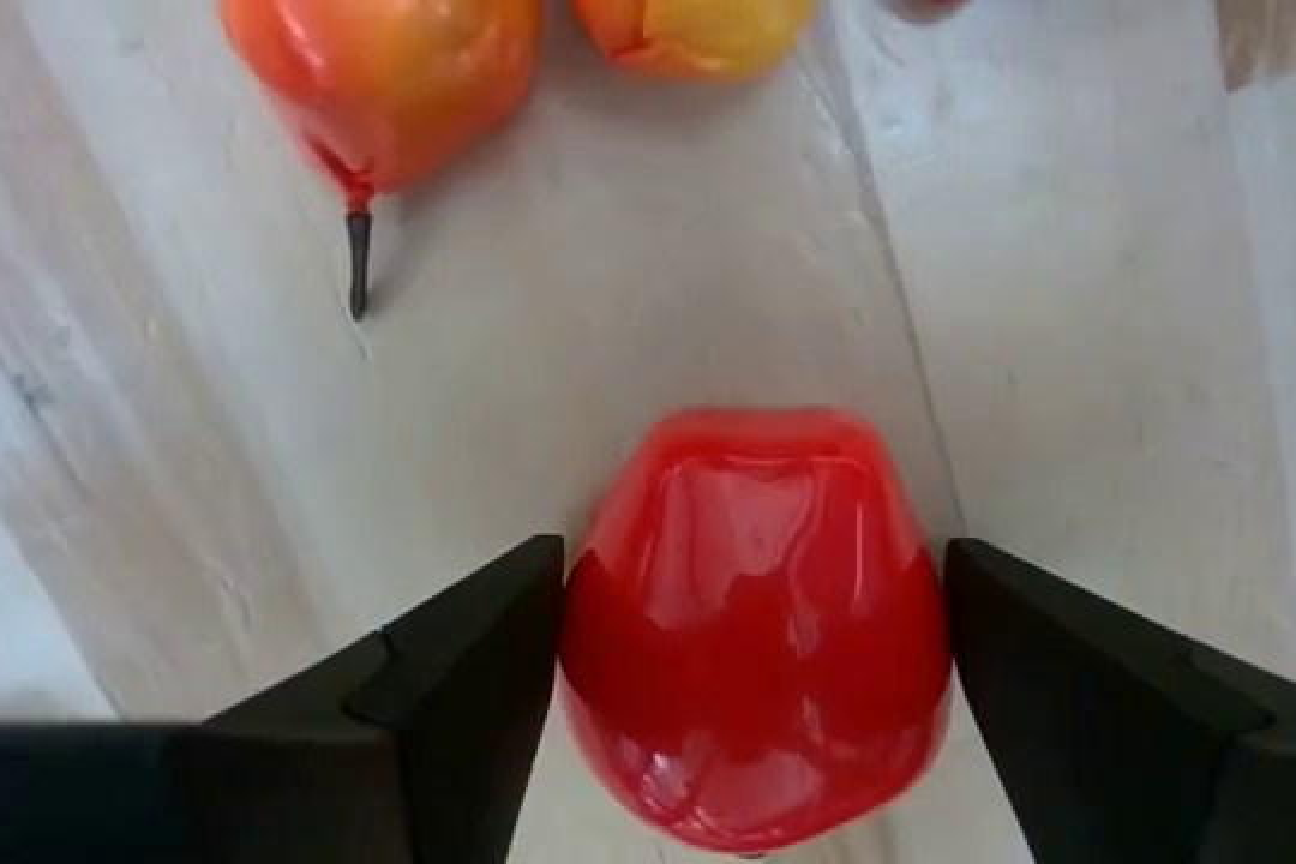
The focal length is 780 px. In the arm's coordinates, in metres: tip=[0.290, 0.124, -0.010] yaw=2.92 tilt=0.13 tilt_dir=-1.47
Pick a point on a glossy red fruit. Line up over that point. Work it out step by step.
Glossy red fruit: pixel (754, 627)
Spot straight below the gripper: (760, 570)
Offset right in the picture ≈ -0.001 m
Offset up in the picture ≈ 0.001 m
Picture right, in the arm's axes = (cos(yaw), sin(yaw)) = (cos(2.92), sin(2.92)) = (-0.976, 0.220)
Picture up, in the arm's axes = (-sin(yaw), cos(yaw)) = (-0.220, -0.976)
Move = offset right · picture right + offset up · picture up = -0.001 · (-0.976, 0.220) + 0.001 · (-0.220, -0.976) = (0.001, -0.001) m
Target = tip + move = (0.290, 0.124) + (0.001, -0.001) = (0.291, 0.123) m
Distance to move = √(0.001² + (-0.001)²) = 0.001 m
Lined up to begin with (within 0.02 m)? 0.001 < 0.02, so yes
